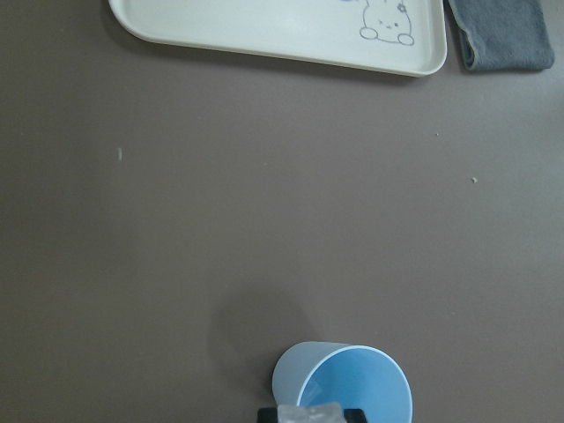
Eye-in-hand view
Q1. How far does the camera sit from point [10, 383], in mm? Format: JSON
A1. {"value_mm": 256}

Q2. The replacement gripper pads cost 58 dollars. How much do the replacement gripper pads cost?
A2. The replacement gripper pads cost 58 dollars.

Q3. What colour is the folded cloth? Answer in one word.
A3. Grey

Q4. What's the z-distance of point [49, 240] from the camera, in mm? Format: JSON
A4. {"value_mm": 276}

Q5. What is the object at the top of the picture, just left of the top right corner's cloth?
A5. It is a white tray with a cartoon animal drawn on it.

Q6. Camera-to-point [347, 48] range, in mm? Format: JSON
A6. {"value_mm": 373}

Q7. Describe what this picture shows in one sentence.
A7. A light blue cup sits near the bottom of a plain brownish-grey surface, with part of a white tray and a folded cloth at the top and the tip of a gripper at the bottom edge.

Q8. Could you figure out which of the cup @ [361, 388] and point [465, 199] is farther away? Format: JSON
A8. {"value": "point [465, 199]"}

